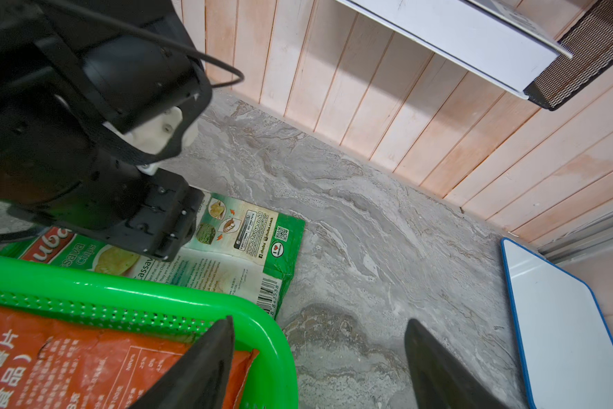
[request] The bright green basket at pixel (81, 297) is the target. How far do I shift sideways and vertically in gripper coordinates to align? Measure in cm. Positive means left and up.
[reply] 18.0, -5.3
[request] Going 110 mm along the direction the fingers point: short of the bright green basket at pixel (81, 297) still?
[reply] nope
